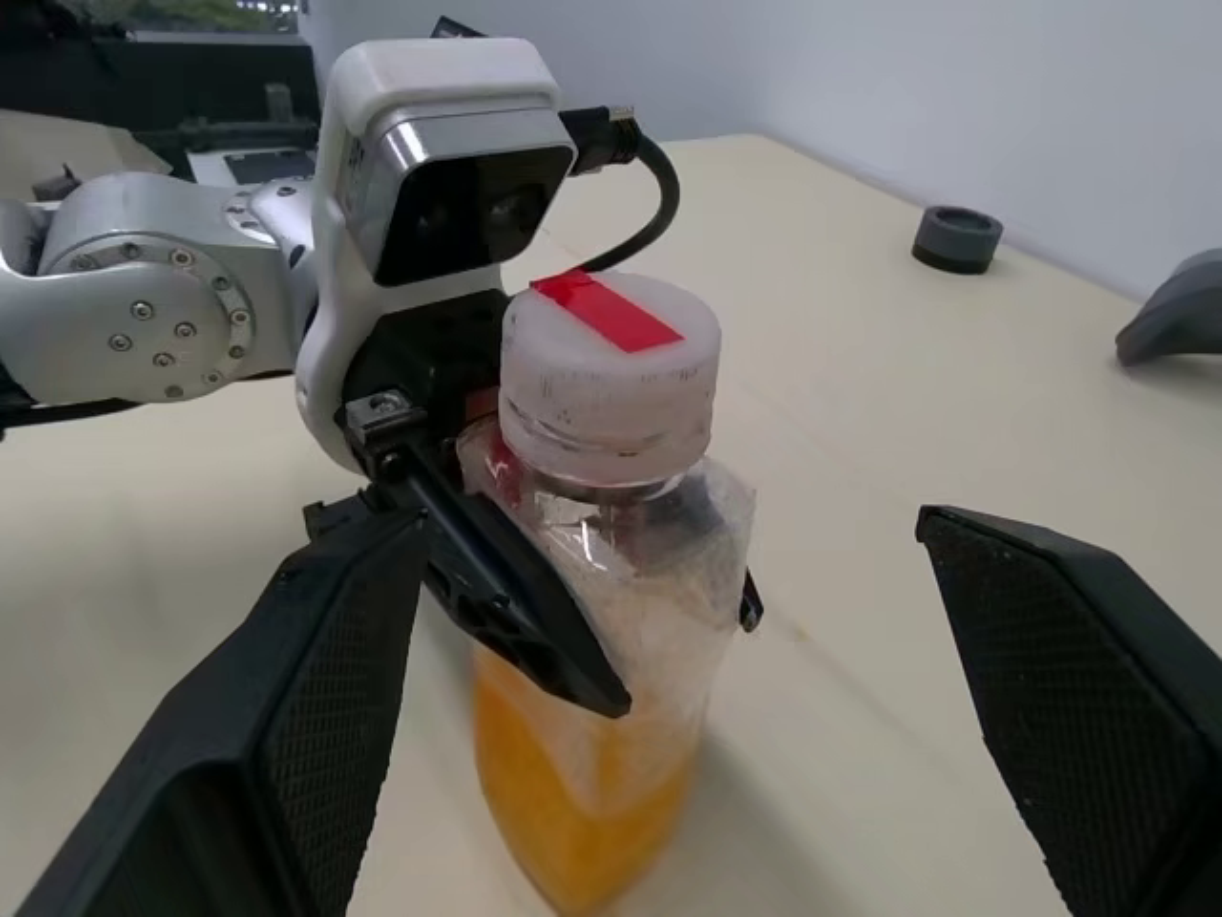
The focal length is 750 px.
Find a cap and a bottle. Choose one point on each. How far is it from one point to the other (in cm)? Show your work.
Cap: pixel (608, 354), depth ~ 13.4 cm
Bottle: pixel (592, 459), depth ~ 13.9 cm
Difference across the image ~ 1.9 cm
Depth difference = 13.9 - 13.4 = 0.5 cm
Distance = sqrt(difference across the image**2 + depth difference**2) = sqrt(1.9**2 + 0.5**2) = 2.0 cm
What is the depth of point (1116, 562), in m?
0.076
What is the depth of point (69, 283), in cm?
21.2
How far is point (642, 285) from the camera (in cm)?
15.4
